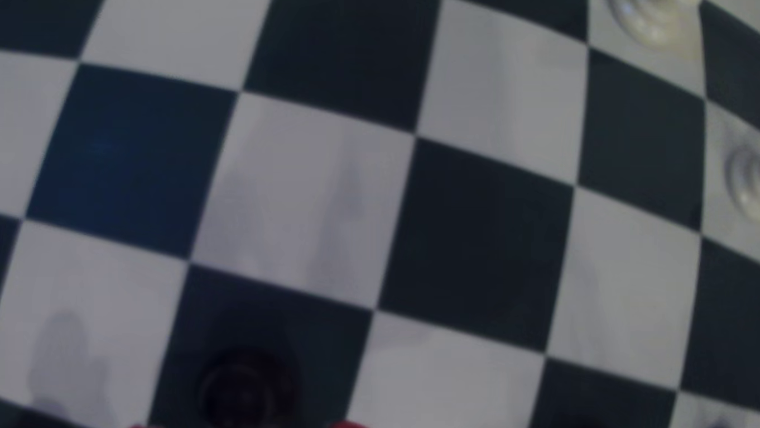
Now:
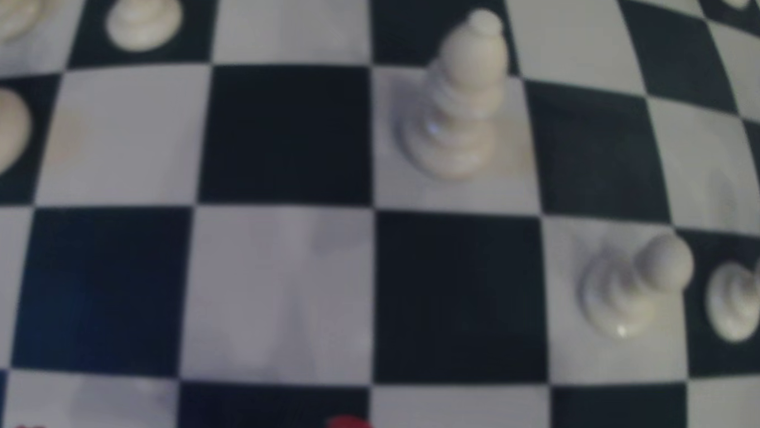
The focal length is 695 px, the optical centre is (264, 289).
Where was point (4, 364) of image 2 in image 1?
[235, 83]
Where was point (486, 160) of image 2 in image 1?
[672, 41]
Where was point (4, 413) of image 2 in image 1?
[225, 130]
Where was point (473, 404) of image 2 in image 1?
[647, 227]
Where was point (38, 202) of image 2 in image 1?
out of view
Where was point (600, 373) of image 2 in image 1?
[734, 240]
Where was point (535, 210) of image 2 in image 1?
[702, 94]
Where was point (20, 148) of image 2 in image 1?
out of view
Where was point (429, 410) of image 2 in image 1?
[615, 220]
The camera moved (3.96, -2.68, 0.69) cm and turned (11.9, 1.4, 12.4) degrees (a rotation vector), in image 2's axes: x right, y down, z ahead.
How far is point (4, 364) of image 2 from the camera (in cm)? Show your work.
Same point in image 1: (235, 83)
Lens distortion: too large to triangulate
Depth by eye ≈ 13.7 cm
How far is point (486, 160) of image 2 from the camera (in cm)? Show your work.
Same point in image 1: (672, 41)
Lens distortion: too large to triangulate
Depth by eye ≈ 14.2 cm
